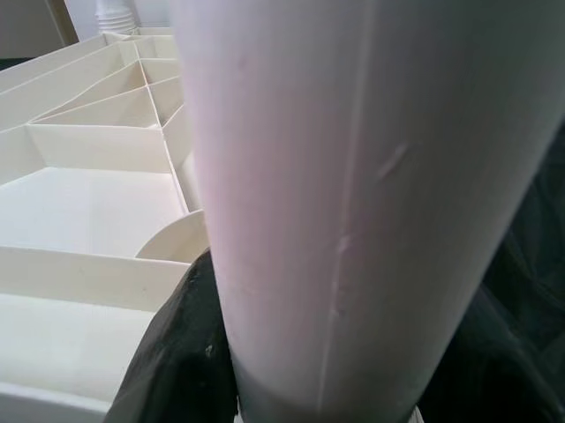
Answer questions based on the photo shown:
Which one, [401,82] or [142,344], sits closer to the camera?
[401,82]

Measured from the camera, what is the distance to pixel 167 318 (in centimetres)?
6.1

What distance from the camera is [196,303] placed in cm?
6.2

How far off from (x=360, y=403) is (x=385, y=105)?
0.045m

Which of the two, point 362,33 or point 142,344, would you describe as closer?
point 362,33

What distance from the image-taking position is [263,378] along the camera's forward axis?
5.8cm

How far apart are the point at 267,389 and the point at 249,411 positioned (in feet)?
0.034

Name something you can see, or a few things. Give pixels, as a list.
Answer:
- leg [352,202]

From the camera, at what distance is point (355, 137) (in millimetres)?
42

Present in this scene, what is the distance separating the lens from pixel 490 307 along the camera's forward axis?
6.0cm

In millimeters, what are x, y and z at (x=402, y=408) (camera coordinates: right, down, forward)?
(20, 34, 60)

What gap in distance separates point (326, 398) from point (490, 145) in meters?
0.043

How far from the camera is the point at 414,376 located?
0.056m

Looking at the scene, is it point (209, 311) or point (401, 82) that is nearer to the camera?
point (401, 82)

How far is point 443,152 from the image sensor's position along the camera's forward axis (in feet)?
0.140

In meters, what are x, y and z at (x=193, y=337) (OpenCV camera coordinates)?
(-0.014, 0.021, 0.057)

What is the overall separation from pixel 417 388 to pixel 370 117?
0.150 feet

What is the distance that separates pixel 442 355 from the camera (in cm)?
5.7
